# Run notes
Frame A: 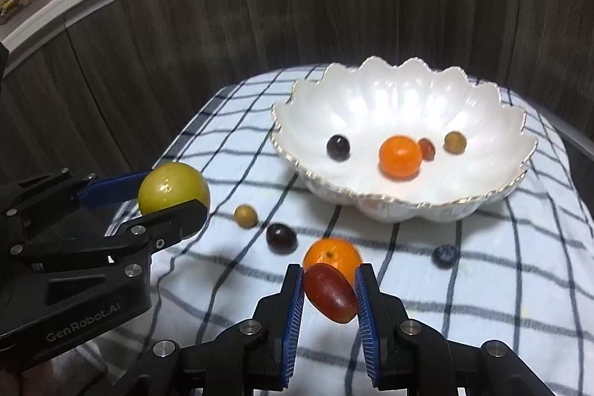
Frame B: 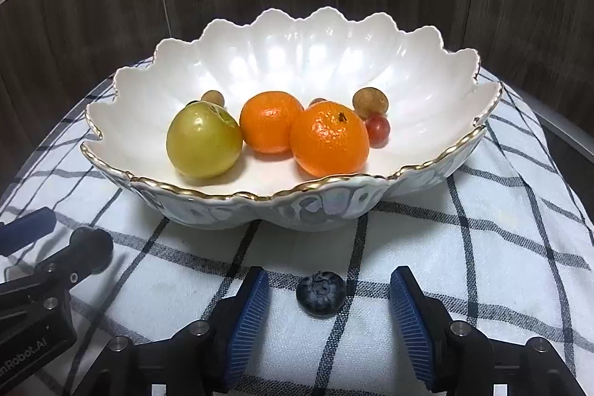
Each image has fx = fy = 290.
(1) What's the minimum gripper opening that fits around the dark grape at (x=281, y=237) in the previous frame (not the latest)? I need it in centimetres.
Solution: Something like 2.7 centimeters.
